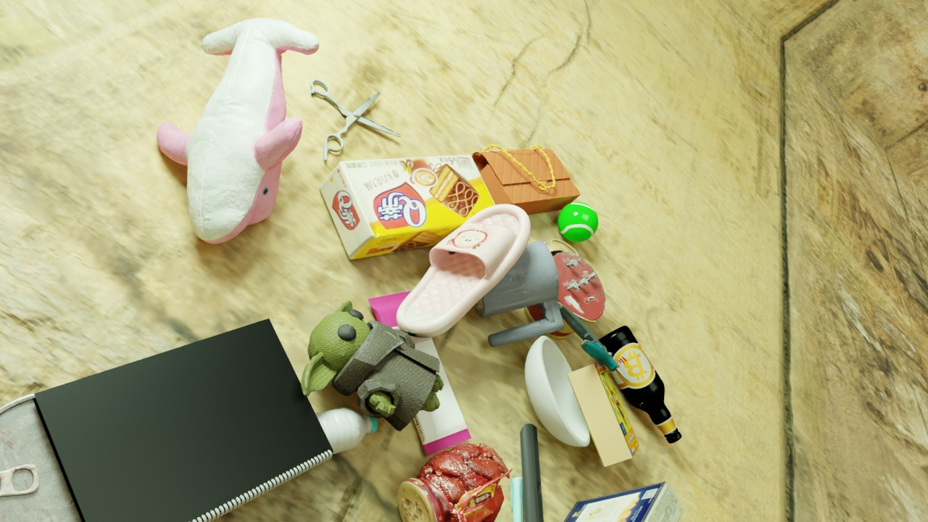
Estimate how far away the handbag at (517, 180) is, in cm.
106.8
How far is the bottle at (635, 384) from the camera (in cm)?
99.2
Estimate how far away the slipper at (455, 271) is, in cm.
81.5
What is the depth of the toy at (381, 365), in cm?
71.1
